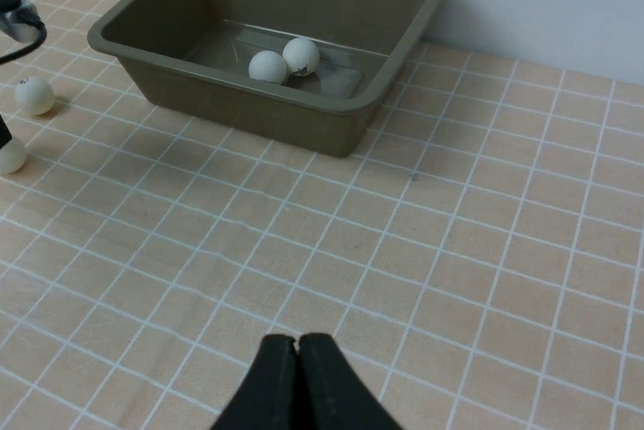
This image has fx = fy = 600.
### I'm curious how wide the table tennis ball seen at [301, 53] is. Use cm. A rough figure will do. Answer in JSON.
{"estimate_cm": 4}

